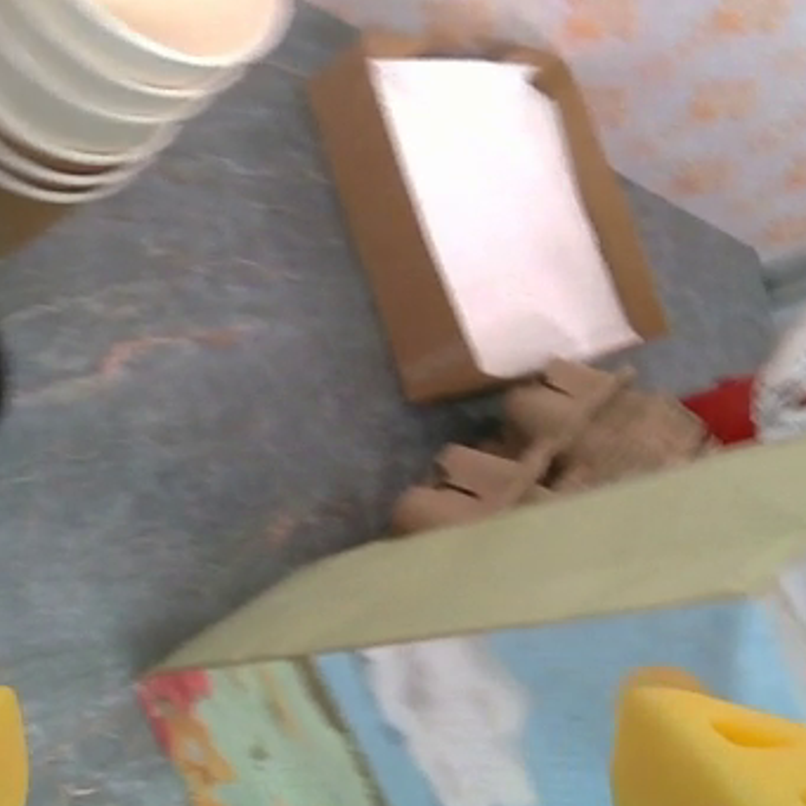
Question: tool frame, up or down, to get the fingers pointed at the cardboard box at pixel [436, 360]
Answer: down

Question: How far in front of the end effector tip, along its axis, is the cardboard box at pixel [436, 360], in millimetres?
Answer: 397

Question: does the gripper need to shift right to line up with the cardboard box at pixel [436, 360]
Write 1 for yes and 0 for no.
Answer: 1

